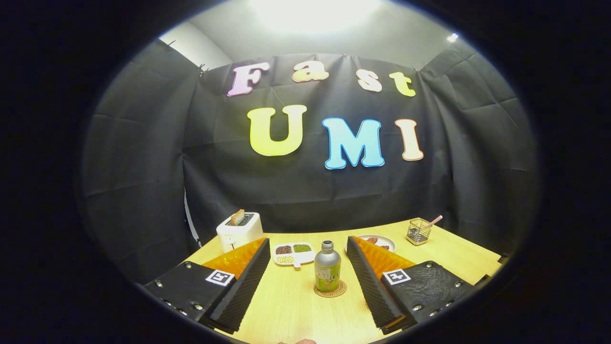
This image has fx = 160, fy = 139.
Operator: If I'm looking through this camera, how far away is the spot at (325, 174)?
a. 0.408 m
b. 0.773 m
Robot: b. 0.773 m
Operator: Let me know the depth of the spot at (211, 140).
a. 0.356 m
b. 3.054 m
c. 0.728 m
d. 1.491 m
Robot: c. 0.728 m
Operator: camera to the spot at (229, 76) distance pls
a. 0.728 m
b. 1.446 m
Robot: a. 0.728 m
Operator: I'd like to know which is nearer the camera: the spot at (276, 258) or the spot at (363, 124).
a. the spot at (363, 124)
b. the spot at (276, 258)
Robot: b. the spot at (276, 258)
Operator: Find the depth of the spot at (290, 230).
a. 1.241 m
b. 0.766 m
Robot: b. 0.766 m
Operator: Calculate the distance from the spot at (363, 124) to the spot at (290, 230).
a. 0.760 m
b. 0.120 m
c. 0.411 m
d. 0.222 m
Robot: a. 0.760 m
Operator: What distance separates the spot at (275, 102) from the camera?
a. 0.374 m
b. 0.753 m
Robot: b. 0.753 m
